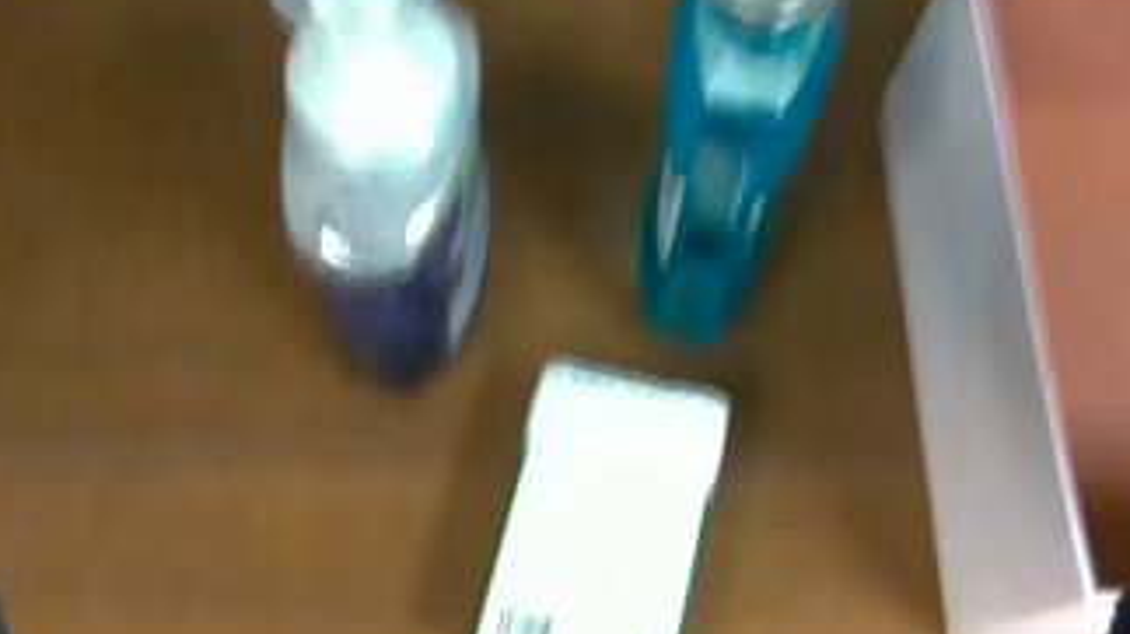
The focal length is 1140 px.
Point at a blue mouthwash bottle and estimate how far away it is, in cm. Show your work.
Position in the image: (764, 19)
Edges: (672, 62), (824, 90)
Apparent size = sqrt((824 - 672)^2 + (90 - 62)^2) = 155 px
Physical size: about 3.6 cm
Depth = focal length * physical size / apparent size = 1140 * 3.6 / 155 = 26.5 cm
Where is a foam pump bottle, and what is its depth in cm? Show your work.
Position in the image: (383, 173)
Edges: (286, 102), (478, 87)
Apparent size = sqrt((478 - 286)^2 + (102 - 87)^2) = 193 px
Physical size: about 4.4 cm
Depth = focal length * physical size / apparent size = 1140 * 4.4 / 193 = 26.0 cm
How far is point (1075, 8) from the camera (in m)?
0.36
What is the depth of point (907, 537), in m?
0.34
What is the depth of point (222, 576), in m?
0.33
